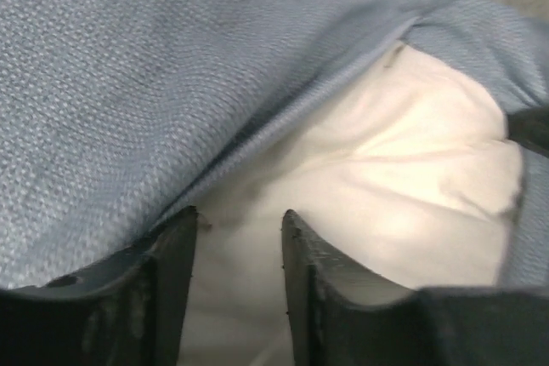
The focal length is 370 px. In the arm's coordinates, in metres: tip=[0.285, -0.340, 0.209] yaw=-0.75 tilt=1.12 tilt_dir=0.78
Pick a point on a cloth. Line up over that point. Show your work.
Cloth: at (99, 81)
Where the gripper would land: (237, 214)
Error right in the picture ~ -0.051 m
Error up in the picture ~ 0.043 m
Picture right, in the arm's axes = (cos(yaw), sin(yaw)) = (cos(-0.75), sin(-0.75)) = (0.732, -0.682)
Picture up, in the arm's axes = (-sin(yaw), cos(yaw)) = (0.682, 0.732)
Move = error right * picture right + error up * picture up = -0.051 * (0.732, -0.682) + 0.043 * (0.682, 0.732) = (-0.008, 0.066) m
Target = tip + move = (0.285, -0.340) + (-0.008, 0.066) = (0.277, -0.274) m
Length of the move = sqrt((-0.008)**2 + 0.066**2) = 0.066 m
Lined up already (within 0.02 m)? 0.066 >= 0.02, so no
